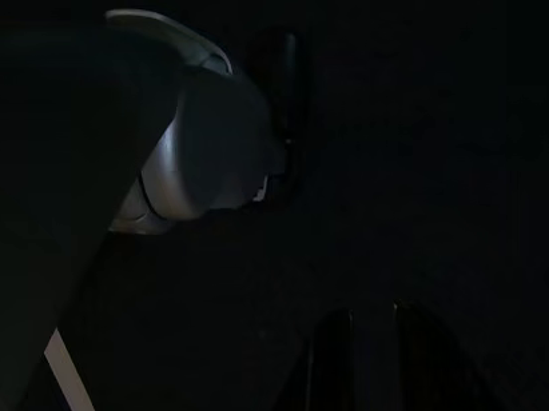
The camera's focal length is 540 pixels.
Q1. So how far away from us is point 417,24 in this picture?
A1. 0.589 metres

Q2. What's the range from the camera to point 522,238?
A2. 0.608 metres

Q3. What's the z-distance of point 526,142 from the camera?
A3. 0.589 metres

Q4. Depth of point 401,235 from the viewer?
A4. 0.630 metres

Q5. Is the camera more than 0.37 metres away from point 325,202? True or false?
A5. true

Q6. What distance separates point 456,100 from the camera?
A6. 0.595 metres

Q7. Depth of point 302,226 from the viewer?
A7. 0.654 metres

